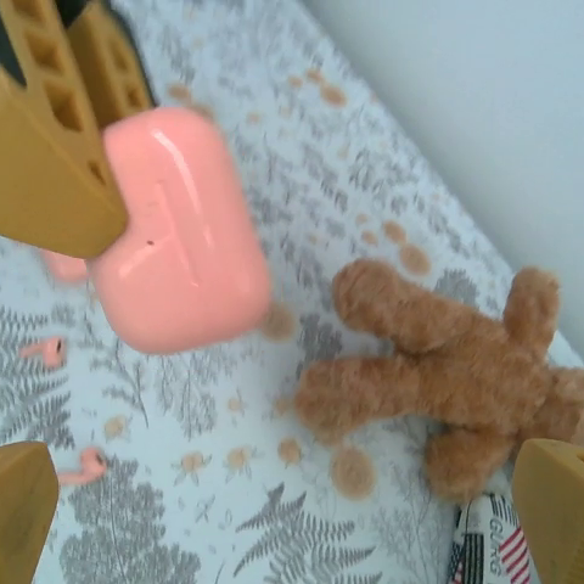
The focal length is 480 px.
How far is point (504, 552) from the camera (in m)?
0.366
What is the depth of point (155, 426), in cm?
36.1
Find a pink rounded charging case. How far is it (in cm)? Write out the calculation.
Position in the image: (181, 282)
Endpoints: (130, 118), (202, 345)
Span in pixels = sqrt((202 - 130)**2 + (345 - 118)**2) = 238 px
Physical span ~ 5.6 cm
Depth = focal length * physical span / span in pixels = 480 * 5.6 / 238 = 11.3 cm
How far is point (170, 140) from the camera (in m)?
0.109
